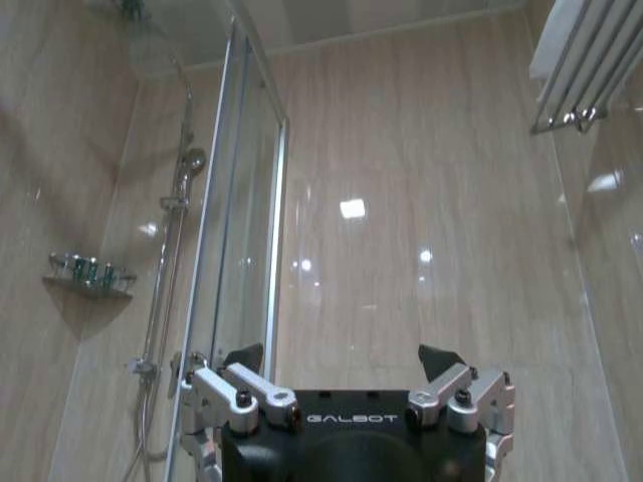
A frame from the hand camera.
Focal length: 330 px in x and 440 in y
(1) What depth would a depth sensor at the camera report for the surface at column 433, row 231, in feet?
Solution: About 4.1 ft
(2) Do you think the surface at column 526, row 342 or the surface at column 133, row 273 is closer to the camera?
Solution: The surface at column 526, row 342
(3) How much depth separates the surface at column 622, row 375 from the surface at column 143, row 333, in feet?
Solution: About 1.4 ft
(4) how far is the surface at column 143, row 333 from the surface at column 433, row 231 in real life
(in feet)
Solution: About 4.0 ft
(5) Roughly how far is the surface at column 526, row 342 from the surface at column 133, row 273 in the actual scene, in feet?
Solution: About 5.2 ft
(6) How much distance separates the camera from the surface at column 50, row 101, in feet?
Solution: About 4.3 ft
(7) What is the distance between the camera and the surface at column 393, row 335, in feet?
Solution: About 3.9 ft
